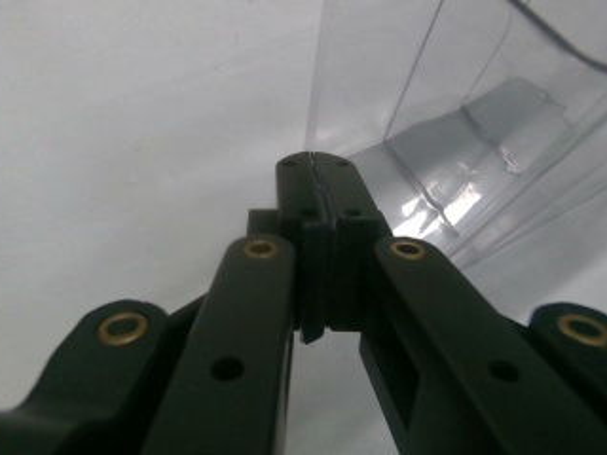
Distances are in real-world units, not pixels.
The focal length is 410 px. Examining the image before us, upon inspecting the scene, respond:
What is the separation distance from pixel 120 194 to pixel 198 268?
0.138ft

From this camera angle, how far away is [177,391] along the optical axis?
2.01 inches

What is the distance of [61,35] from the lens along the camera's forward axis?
181 millimetres

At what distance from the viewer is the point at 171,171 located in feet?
0.506

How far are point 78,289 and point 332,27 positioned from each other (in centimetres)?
16.4

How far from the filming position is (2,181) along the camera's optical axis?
145 millimetres

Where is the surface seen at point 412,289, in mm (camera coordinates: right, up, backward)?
(19, -11, -72)

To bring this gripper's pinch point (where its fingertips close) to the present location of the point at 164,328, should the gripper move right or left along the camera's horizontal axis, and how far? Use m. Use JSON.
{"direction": "left", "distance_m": 0.021}

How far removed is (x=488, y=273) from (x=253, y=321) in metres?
0.111

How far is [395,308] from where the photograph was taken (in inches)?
2.85

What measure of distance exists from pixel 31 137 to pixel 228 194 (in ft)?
0.268

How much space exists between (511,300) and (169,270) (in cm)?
11.7

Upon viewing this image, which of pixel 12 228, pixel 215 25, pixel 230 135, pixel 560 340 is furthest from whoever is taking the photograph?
pixel 215 25

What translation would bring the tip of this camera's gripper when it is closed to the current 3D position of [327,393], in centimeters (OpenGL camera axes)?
(0.8, -5.5, -1.7)

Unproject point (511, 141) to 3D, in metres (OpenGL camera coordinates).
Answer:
(0.089, 0.037, -0.182)

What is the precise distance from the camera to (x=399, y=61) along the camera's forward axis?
197 mm

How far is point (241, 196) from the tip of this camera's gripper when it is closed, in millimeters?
50

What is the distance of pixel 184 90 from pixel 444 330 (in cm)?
15.1

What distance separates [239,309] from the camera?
0.066 m

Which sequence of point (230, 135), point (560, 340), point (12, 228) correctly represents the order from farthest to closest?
point (230, 135), point (12, 228), point (560, 340)

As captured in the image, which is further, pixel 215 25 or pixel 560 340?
pixel 215 25

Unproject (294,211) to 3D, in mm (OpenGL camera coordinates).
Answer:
(-2, 4, -92)

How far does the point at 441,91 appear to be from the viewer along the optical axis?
19.1 cm

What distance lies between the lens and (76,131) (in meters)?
0.158

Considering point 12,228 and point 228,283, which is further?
point 12,228

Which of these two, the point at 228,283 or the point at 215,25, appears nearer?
the point at 228,283

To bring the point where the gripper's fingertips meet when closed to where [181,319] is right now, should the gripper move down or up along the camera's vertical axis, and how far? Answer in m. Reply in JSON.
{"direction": "down", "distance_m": 0.020}
